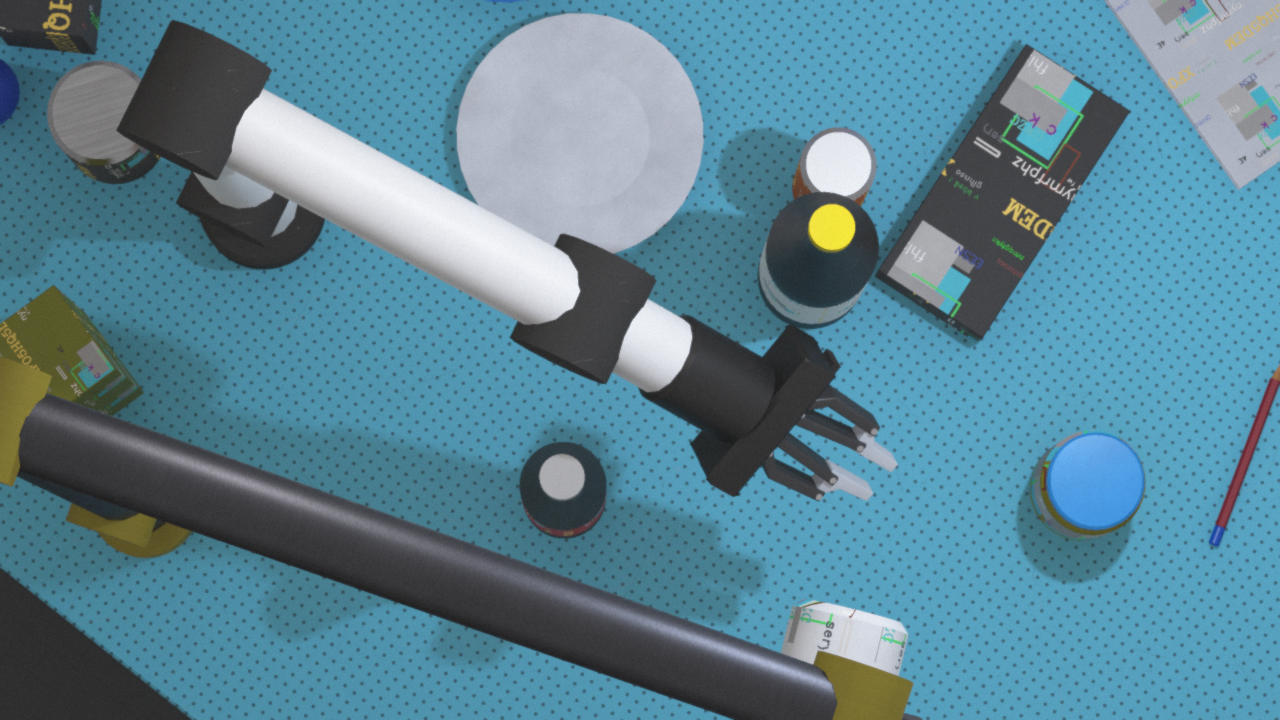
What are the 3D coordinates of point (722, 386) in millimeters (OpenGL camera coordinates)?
(53, -17, -2900)

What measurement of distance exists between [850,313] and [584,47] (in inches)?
10.68

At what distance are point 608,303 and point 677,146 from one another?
40.2 centimetres

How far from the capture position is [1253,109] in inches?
127.38

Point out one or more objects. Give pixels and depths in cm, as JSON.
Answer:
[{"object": "box", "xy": [68, 353], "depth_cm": 302.6}, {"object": "jar", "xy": [1087, 485], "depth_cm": 311.4}]

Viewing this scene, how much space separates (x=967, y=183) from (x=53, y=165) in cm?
65.7

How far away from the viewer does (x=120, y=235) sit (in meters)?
3.229

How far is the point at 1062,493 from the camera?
10.214 ft

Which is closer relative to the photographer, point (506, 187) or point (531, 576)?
point (531, 576)

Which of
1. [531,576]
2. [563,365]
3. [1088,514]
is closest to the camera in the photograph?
[531,576]

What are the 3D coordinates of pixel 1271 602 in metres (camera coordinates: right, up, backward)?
(0.452, -0.174, -3.213)

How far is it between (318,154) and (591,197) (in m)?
0.518

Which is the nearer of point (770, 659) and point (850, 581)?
point (770, 659)

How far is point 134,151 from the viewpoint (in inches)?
123.10

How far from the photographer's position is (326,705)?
125.98 inches

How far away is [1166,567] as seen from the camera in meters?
3.215

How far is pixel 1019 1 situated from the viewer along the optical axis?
10.664 feet

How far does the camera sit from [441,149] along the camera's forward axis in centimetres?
323.7
